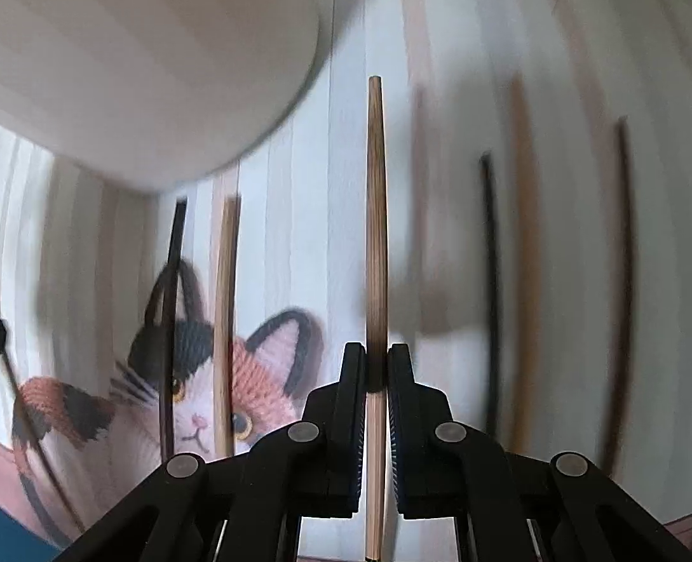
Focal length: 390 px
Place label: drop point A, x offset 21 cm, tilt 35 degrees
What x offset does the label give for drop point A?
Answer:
21 cm
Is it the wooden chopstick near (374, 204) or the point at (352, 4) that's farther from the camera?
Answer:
point at (352, 4)
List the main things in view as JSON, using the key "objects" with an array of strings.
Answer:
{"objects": ["gripper", "stick between the gripper's jaws", "other thin sticks", "cat picture", "striped surface", "pale rounded object"]}
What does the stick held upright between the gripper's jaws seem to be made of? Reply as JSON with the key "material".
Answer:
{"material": "wood"}
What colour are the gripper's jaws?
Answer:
The gripper's jaws are black.
